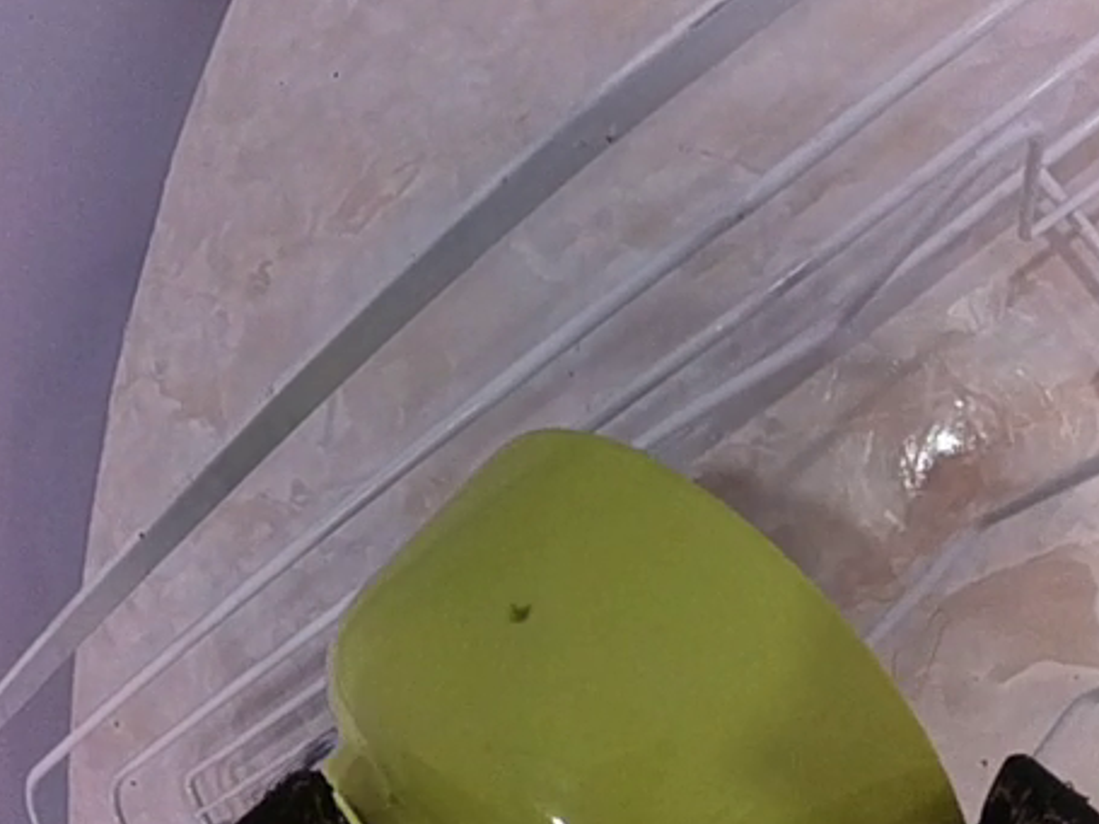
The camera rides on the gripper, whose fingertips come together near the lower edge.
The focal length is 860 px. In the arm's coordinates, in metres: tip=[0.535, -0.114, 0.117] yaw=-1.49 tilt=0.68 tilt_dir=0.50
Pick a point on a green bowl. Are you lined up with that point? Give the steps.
Green bowl: pixel (648, 728)
Spot straight below the gripper: (660, 815)
Offset right in the image ≈ 0.004 m
Offset up in the image ≈ 0.016 m
Image right, in the arm's axes = (cos(yaw), sin(yaw)) = (cos(-1.49), sin(-1.49)) = (0.081, -0.997)
Image up, in the arm's axes = (-sin(yaw), cos(yaw)) = (0.997, 0.081)
Move = offset right × image right + offset up × image up = 0.004 × (0.081, -0.997) + 0.016 × (0.997, 0.081) = (0.016, -0.003) m
Target = tip + move = (0.535, -0.114) + (0.016, -0.003) = (0.551, -0.117) m
Length of the move = √(0.016² + (-0.003)²) = 0.016 m
Lined up (within 0.02 m)? 0.016 < 0.02, so yes
